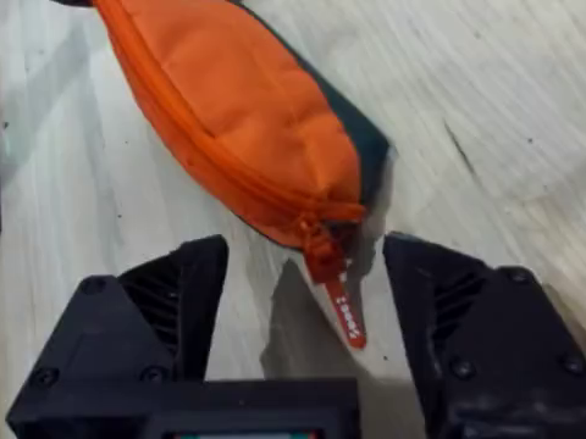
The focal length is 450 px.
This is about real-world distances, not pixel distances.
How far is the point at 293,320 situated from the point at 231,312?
42 millimetres

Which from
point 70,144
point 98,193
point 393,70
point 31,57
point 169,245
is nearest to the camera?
point 393,70

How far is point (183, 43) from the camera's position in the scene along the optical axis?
196mm

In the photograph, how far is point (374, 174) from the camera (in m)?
0.213

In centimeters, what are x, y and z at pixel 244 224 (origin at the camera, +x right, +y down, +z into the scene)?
(-2.9, 0.3, 26.8)

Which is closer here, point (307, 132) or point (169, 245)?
point (307, 132)

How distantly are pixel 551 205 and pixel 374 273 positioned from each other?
0.271 feet

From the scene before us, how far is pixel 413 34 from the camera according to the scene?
0.764 feet

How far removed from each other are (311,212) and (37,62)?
412 millimetres

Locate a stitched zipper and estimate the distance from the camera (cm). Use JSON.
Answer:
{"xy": [231, 171], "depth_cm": 17.2}

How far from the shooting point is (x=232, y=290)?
0.261 meters

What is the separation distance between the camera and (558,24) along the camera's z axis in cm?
19.5

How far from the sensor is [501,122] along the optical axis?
0.656 feet

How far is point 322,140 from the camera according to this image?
19.2 centimetres

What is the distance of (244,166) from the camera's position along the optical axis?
17.2cm

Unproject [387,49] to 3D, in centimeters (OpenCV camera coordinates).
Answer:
(5.1, -9.3, 24.0)

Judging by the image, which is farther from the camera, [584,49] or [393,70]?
[393,70]
